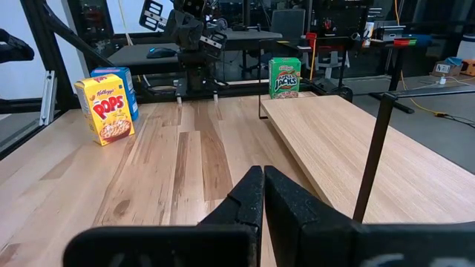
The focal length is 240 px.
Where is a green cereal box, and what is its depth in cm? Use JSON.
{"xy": [284, 66], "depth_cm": 61.1}
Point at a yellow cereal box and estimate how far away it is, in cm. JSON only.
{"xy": [101, 91], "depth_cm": 45.0}
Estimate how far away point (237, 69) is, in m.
4.188
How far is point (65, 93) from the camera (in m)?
0.652
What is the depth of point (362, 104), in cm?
331.0
